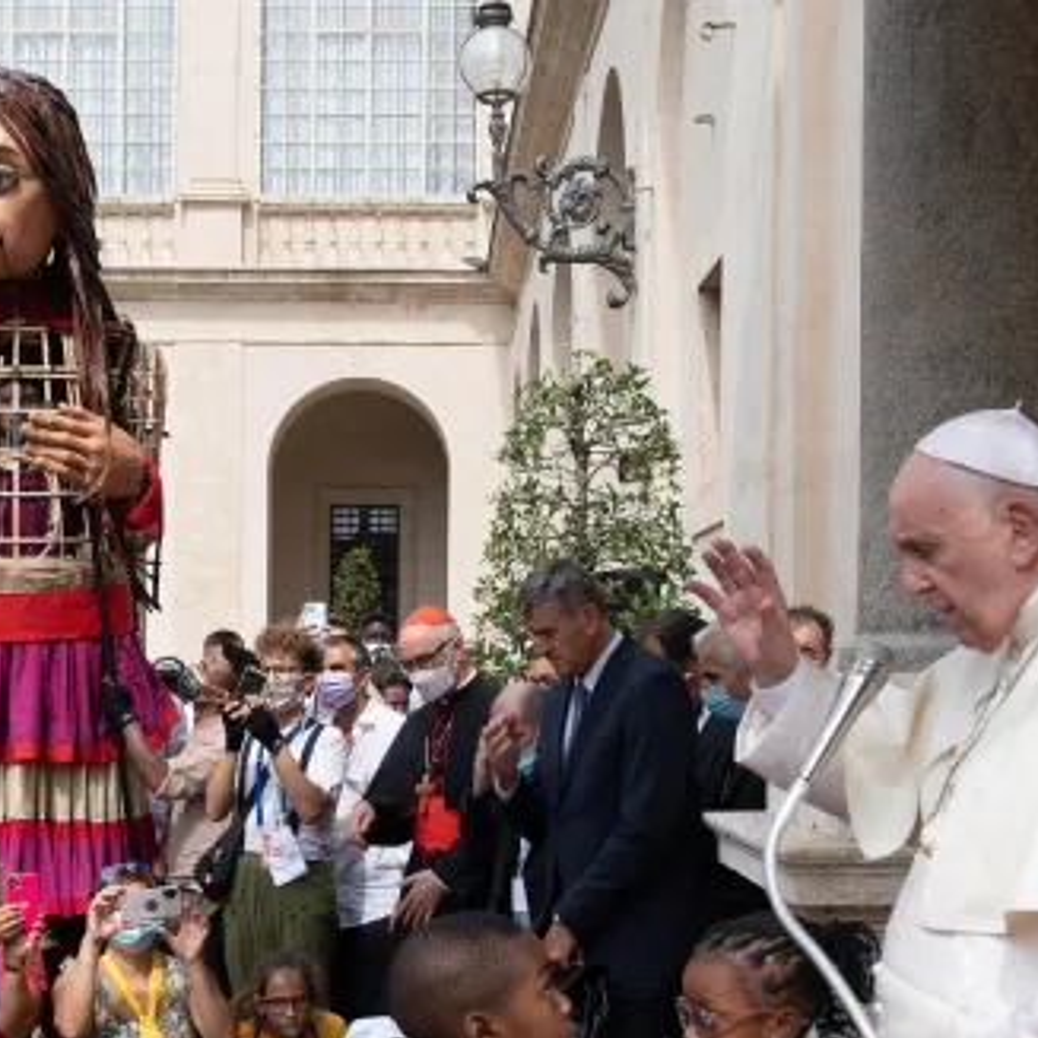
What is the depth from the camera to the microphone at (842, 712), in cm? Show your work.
Edge pixels: (883, 645), (802, 782)
Real size parallel to the image plane: about 21.8 cm
Size in the image = sqrt((883 - 802)^2 + (782 - 645)^2) = 159 px
Focal length: about 2270 px
Depth = focal length * real size / size in the image = 2270 * 21.8 / 159 = 311.2 cm
